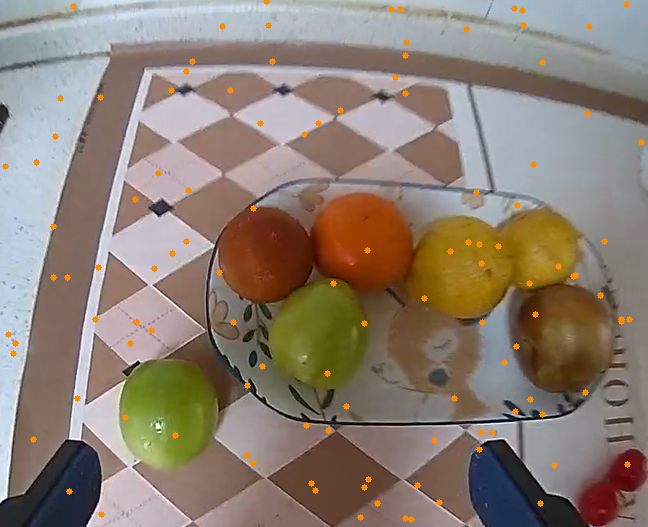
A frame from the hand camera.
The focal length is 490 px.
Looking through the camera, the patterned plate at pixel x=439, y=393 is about 11 inches away.
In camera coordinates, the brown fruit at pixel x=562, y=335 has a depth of 10 inches.
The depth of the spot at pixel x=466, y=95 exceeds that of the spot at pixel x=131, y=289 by 4 inches.
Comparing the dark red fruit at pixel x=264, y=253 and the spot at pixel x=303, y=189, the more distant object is the spot at pixel x=303, y=189.
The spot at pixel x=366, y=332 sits 11 inches from the camera.
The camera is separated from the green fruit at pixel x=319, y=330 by 10 inches.
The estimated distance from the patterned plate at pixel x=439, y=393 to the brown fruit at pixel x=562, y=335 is 3 inches.
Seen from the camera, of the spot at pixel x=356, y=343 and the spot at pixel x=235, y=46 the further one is the spot at pixel x=235, y=46.
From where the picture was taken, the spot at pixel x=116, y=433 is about 11 inches away.
